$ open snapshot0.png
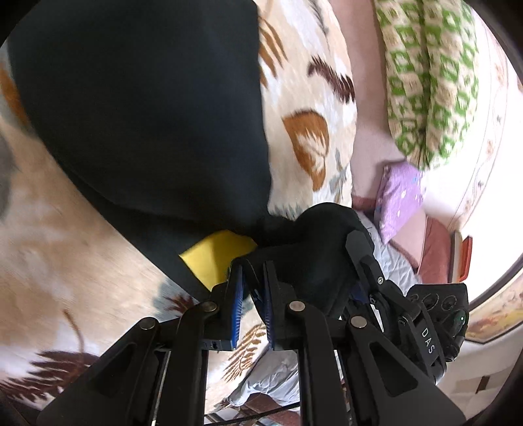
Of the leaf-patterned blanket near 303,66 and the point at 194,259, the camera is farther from the leaf-patterned blanket near 303,66.
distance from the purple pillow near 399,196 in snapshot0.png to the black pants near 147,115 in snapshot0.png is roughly 57.5 centimetres
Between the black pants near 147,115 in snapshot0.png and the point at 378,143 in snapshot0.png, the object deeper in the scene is the point at 378,143 in snapshot0.png.
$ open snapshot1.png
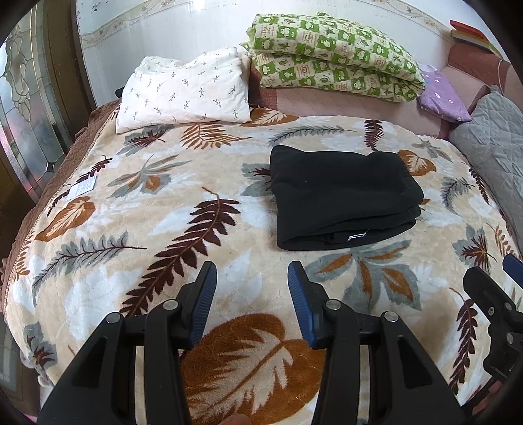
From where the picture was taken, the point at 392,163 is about 21.5 centimetres away.
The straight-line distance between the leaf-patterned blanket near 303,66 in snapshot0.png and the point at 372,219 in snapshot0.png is 51.7 centimetres.
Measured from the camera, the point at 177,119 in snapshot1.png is 43.8 centimetres away.
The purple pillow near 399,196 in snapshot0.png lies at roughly 43.8 centimetres from the camera.
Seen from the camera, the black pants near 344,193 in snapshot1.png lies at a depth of 21.0 centimetres.
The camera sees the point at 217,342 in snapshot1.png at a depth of 14.8 centimetres.
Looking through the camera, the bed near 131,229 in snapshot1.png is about 24.1 centimetres away.
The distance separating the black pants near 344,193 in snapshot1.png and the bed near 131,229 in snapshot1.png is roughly 27.5 centimetres.
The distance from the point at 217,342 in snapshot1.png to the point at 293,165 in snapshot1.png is 21.5 centimetres.
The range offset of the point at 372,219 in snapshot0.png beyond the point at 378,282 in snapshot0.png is 43.5 centimetres.
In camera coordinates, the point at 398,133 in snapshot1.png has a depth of 44.9 centimetres.
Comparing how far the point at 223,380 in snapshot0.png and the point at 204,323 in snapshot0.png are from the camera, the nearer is the point at 204,323 in snapshot0.png.
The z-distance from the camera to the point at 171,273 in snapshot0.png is 13.2 centimetres.
